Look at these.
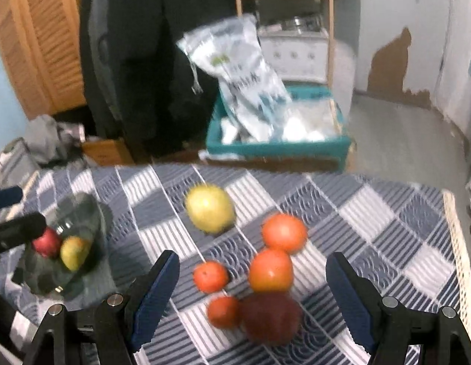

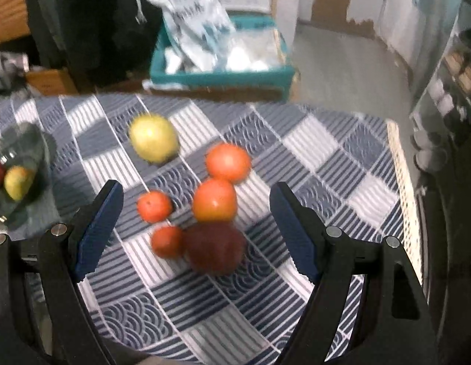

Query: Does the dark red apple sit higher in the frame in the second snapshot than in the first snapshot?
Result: yes
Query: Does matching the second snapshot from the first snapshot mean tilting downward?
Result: yes
